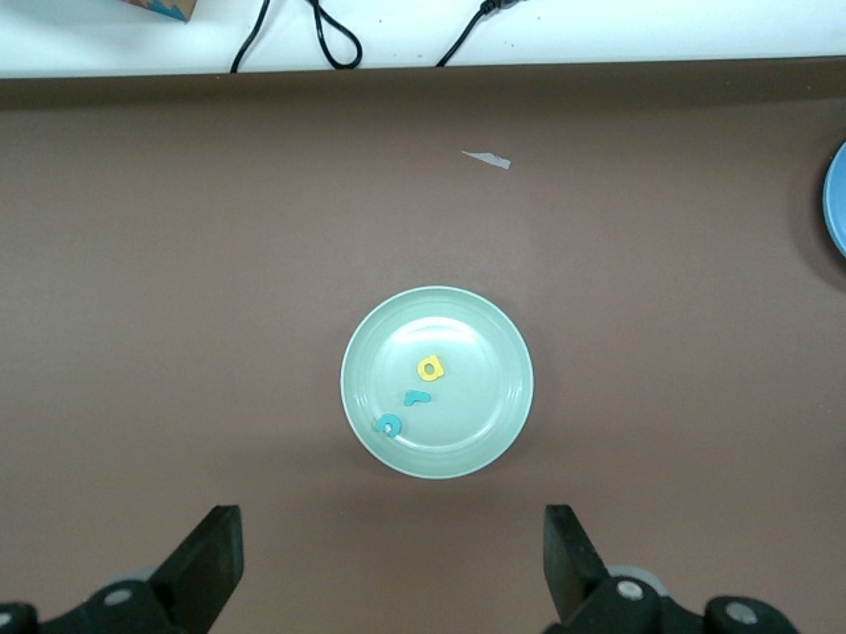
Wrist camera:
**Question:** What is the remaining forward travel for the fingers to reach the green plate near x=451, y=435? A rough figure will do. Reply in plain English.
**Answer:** Along the gripper's pointing direction, the green plate lies ahead of the fingertips by 15 in.

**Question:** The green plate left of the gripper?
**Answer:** No.

